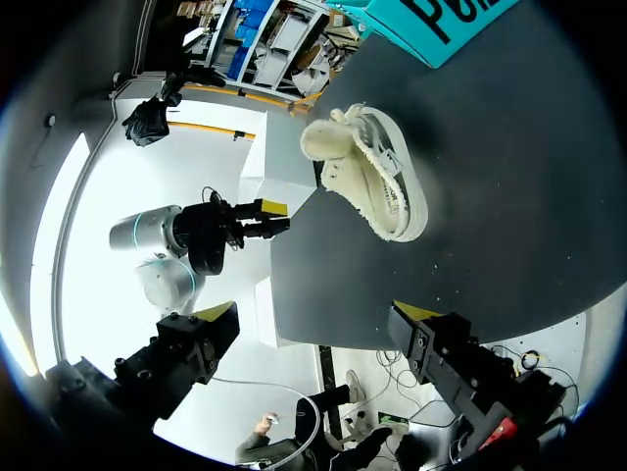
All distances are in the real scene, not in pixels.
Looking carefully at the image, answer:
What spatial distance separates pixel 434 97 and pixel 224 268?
1575mm

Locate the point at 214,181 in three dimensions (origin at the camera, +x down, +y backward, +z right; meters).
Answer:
(-0.446, -1.580, -0.867)

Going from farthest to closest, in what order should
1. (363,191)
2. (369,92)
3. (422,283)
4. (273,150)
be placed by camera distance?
(273,150)
(369,92)
(363,191)
(422,283)

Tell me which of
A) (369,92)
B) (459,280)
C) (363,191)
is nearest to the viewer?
(459,280)

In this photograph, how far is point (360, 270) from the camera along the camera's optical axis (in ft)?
1.173

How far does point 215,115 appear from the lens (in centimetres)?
167.5

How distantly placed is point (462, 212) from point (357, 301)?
23.7cm

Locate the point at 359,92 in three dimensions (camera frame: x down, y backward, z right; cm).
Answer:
(-32.2, -38.8, 10.0)

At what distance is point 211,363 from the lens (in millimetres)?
71

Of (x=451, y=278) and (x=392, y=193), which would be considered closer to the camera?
(x=451, y=278)

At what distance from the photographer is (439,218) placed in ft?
0.756

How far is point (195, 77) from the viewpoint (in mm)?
1222

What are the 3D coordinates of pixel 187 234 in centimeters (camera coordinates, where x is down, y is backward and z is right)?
(0.1, -26.7, -19.1)

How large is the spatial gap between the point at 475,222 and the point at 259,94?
260.0cm

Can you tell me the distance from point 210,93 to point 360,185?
7.891 feet

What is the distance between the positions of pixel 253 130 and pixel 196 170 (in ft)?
2.321

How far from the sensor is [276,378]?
1.317 metres

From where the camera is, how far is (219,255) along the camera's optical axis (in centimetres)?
29.1

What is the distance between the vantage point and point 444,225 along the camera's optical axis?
0.733 feet

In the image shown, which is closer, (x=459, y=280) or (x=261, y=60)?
(x=459, y=280)

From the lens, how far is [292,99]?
82.50 inches

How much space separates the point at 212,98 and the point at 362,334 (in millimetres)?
2464

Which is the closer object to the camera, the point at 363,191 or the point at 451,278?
the point at 451,278
